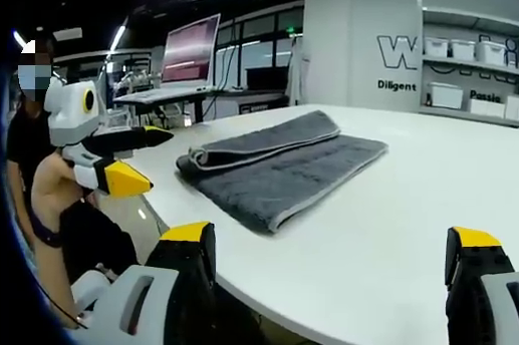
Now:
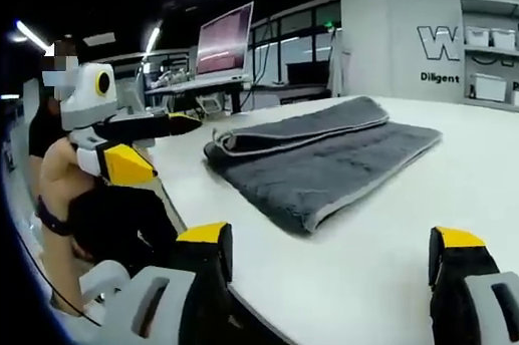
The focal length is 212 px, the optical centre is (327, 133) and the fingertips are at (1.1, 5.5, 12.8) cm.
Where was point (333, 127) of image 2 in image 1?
[289, 142]
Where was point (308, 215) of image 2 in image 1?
[270, 218]
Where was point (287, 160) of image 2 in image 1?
[251, 173]
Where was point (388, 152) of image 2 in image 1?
[336, 165]
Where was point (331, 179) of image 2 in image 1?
[286, 189]
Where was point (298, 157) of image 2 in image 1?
[259, 170]
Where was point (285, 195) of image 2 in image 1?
[252, 203]
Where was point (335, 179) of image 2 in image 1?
[290, 189]
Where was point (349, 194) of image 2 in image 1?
[300, 202]
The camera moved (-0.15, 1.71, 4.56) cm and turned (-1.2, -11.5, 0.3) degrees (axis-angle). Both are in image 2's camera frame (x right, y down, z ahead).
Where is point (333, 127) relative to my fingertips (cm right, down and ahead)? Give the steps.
Same point in image 1: (289, 142)
Lens distortion: too large to triangulate
Depth by eye ≈ 34.9 cm
Right of the camera = (x − centre x) × depth / focal length = (333 − 327) × 34.9 / 212 = 1.0 cm
Down from the camera = (y − centre y) × depth / focal length = (127 − 133) × 34.9 / 212 = -1.0 cm
Offset = (right, down, depth) − fingertips = (1.0, -1.0, 34.9) − (1.1, 5.5, 12.8) = (-0.1, -6.5, 22.1) cm
Between the fingers? no
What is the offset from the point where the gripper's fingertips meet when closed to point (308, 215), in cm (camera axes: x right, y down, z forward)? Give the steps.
Same point in image 1: (270, 218)
Lens distortion: small
Without the rotation = (270, 218) rotated by (1.2, 11.5, -0.3) degrees = (315, 210)
Parallax in x = 315 − 308 = 7 px, too small to triangulate
Depth by eye ≈ 14.5 cm
Right of the camera ≈ -1.4 cm
Down from the camera ≈ 6.0 cm
Offset = (right, down, depth) − fingertips = (-1.4, 6.0, 14.5) − (1.1, 5.5, 12.8) = (-2.5, 0.5, 1.7) cm
Between the fingers? no
